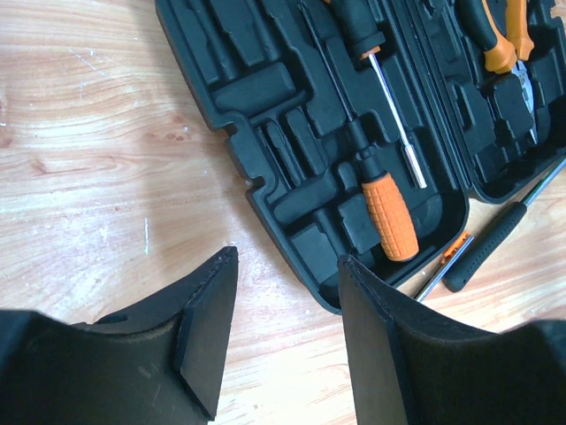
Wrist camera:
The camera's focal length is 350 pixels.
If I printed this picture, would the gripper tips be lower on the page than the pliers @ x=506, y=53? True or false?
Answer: True.
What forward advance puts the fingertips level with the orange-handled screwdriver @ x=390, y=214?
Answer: 69 millimetres in the pointing direction.
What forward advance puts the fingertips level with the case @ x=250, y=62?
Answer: 111 millimetres in the pointing direction.
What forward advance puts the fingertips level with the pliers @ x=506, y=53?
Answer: 192 millimetres in the pointing direction.
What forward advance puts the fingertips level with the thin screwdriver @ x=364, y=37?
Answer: 148 millimetres in the pointing direction.
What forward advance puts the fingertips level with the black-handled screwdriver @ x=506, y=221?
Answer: 114 millimetres in the pointing direction.
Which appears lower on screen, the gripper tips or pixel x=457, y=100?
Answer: The gripper tips are lower in the picture.
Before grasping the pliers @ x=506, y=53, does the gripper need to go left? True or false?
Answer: False.
